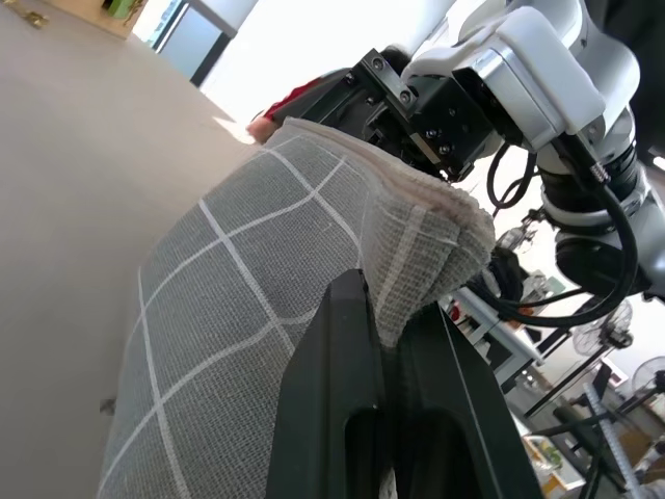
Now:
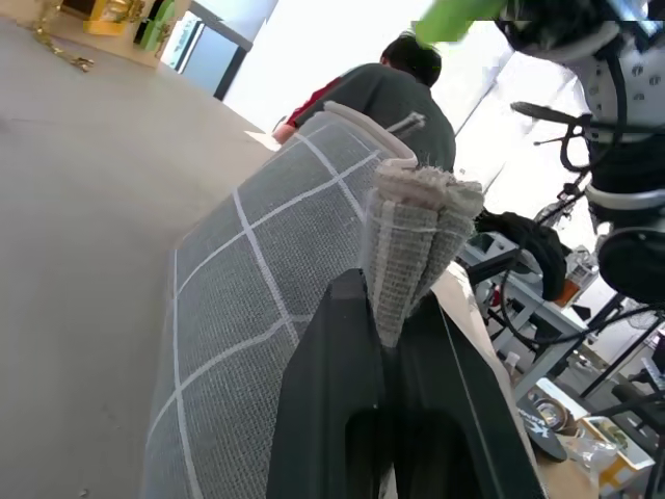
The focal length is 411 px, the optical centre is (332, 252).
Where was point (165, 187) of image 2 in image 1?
[108, 164]
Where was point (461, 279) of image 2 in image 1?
hidden
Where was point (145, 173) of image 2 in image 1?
[88, 145]
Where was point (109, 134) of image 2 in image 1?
[53, 99]
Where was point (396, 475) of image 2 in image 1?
on the gripper
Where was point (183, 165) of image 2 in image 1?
[135, 143]
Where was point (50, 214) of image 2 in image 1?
out of view
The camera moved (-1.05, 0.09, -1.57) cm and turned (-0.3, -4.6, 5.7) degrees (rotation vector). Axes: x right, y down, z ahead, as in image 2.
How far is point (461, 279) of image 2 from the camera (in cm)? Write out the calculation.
Same point in image 1: hidden, so can't triangulate
Estimated depth ≈ 56.8 cm
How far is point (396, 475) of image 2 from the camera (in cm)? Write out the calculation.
Same point in image 1: it moves with the camera, so can't triangulate
Estimated depth ≈ 6.5 cm
